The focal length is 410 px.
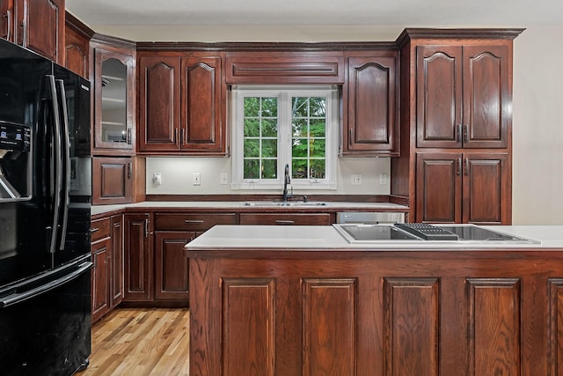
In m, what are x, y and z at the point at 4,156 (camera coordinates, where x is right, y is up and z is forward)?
(-1.16, 0.13, 1.70)

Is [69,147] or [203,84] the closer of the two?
[69,147]

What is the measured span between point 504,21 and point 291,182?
101 inches

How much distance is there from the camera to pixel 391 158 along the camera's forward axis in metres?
3.95

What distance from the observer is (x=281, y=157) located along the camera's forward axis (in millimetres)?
4035

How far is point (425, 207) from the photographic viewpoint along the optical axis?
3357mm

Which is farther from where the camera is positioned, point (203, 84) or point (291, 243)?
point (203, 84)

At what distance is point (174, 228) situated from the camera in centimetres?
342

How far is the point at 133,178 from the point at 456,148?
9.35 ft

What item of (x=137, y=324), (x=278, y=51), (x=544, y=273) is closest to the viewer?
(x=544, y=273)

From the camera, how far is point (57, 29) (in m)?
2.44

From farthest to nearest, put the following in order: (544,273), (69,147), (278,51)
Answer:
1. (278,51)
2. (69,147)
3. (544,273)

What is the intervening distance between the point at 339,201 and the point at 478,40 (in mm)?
1840

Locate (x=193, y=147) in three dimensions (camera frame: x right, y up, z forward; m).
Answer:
(-0.80, 0.37, 3.67)

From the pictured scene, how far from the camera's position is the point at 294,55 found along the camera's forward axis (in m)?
3.65

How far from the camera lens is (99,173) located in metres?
3.44

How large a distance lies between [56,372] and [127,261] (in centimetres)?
137

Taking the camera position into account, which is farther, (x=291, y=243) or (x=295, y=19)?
(x=295, y=19)

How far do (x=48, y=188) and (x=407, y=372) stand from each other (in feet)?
5.92

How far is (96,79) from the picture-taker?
337cm

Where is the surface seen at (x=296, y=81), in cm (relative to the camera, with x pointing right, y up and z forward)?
(13, 96, 366)

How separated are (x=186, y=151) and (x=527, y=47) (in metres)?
3.41

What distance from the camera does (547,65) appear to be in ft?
12.8
